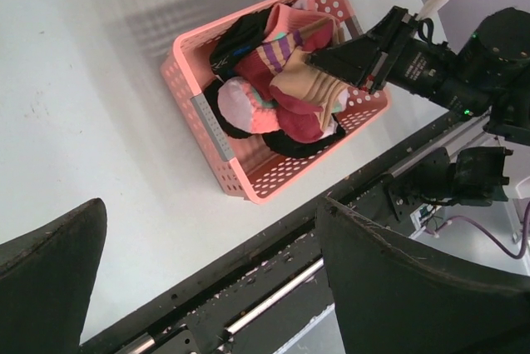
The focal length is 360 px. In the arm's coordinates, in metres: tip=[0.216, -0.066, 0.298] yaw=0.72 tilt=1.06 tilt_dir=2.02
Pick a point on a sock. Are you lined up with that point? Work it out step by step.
Sock: at (242, 37)
Going straight down, the gripper lands at: (102, 207)
Offset right in the image: about 0.149 m
Offset up in the image: about 0.207 m
Image right, in the arm's axes = (cos(yaw), sin(yaw)) = (cos(0.72), sin(0.72)) = (0.752, 0.659)
Image up, in the arm's axes = (-sin(yaw), cos(yaw)) = (-0.659, 0.752)
Move = offset right * image right + offset up * image up = 0.149 * (0.752, 0.659) + 0.207 * (-0.659, 0.752) = (-0.024, 0.254) m
Target = tip + move = (0.216, -0.066) + (-0.024, 0.254) = (0.192, 0.188) m
Length of the move = sqrt((-0.024)^2 + 0.254^2) = 0.255 m
Lined up (within 0.02 m)? 0.255 >= 0.02, so no
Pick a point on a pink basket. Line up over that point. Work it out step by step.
Pink basket: at (186, 71)
Going straight down, the gripper lands at: (102, 207)
Offset right in the image: about 0.069 m
Offset up in the image: about 0.146 m
Image right, in the arm's axes = (cos(yaw), sin(yaw)) = (cos(0.72), sin(0.72)) = (0.752, 0.659)
Image up, in the arm's axes = (-sin(yaw), cos(yaw)) = (-0.659, 0.752)
Move = offset right * image right + offset up * image up = 0.069 * (0.752, 0.659) + 0.146 * (-0.659, 0.752) = (-0.044, 0.155) m
Target = tip + move = (0.216, -0.066) + (-0.044, 0.155) = (0.172, 0.089) m
Length of the move = sqrt((-0.044)^2 + 0.155^2) = 0.161 m
Lined up to begin with (within 0.02 m)? 0.161 >= 0.02, so no
